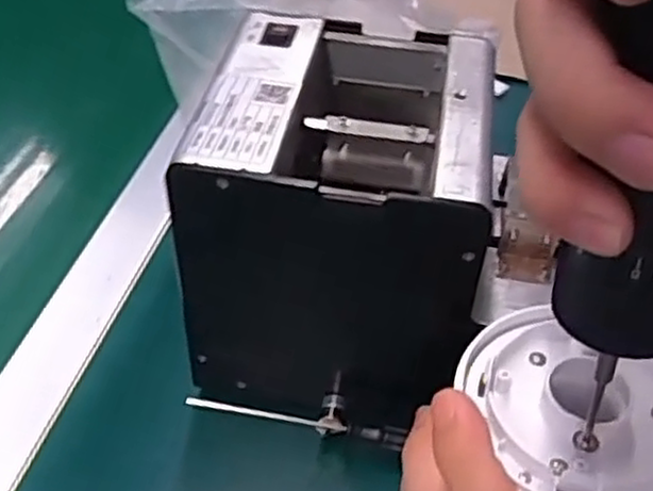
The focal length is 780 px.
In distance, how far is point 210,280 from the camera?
1.297 feet

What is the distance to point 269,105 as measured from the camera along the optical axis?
32.2cm

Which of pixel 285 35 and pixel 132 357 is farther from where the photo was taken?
pixel 132 357

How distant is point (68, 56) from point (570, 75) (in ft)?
3.494

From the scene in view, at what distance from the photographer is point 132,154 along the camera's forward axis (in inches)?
49.39

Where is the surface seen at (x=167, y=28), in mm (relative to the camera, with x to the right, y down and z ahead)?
(-77, -105, 383)

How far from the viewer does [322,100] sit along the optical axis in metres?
0.399

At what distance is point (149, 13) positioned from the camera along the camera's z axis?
1.222ft

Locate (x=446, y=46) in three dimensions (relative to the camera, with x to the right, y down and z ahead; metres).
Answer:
(0.057, -0.095, 0.376)

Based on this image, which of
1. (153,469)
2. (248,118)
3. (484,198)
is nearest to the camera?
(484,198)

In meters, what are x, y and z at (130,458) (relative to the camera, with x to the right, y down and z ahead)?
(-0.093, 0.101, 0.371)

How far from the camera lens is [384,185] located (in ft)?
1.218

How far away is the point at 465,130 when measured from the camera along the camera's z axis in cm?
31.4

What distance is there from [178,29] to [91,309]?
0.169 meters

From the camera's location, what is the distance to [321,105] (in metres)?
0.402

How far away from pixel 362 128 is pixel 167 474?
18.2cm

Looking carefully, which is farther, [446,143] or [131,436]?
[131,436]

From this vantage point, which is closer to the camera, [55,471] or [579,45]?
[579,45]

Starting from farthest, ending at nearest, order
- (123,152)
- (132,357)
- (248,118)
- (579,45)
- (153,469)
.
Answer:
(123,152)
(132,357)
(153,469)
(248,118)
(579,45)

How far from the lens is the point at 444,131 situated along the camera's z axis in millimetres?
319

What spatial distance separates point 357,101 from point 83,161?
903 millimetres

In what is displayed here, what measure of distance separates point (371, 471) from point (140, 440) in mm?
112

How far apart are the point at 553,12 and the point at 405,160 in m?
0.216
